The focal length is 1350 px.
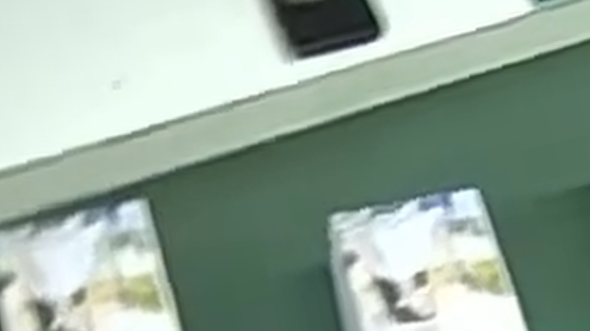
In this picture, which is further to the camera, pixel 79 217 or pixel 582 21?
pixel 582 21

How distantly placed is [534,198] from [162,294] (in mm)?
279

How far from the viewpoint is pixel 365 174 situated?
0.95m

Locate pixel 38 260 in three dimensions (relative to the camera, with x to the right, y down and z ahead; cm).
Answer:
(-15.8, 5.9, 85.3)

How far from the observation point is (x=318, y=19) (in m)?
1.04

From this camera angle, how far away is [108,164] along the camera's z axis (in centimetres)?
97.6

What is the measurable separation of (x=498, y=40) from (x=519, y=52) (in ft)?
0.06

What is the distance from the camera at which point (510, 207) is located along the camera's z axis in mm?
956

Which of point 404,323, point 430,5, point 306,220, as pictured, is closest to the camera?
point 404,323

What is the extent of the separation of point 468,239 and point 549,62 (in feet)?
0.76

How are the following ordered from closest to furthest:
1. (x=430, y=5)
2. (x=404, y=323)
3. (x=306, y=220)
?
(x=404, y=323), (x=306, y=220), (x=430, y=5)

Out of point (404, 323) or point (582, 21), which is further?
point (582, 21)

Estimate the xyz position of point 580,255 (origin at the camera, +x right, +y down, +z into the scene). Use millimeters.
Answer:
(203, 64, 947)

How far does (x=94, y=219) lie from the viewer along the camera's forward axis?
0.88 metres

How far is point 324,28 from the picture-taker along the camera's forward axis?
1.03m

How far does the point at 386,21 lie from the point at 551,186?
0.615 ft

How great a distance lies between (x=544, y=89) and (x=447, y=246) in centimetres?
21.2

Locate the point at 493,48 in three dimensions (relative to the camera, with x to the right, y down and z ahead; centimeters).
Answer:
(15.1, -8.9, 102.1)

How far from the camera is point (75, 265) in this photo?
33.62 inches

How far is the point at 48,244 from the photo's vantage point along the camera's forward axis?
86.0 cm

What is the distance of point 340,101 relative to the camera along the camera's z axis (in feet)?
3.27

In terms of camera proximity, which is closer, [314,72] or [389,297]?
[389,297]

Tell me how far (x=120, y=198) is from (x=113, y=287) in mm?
63
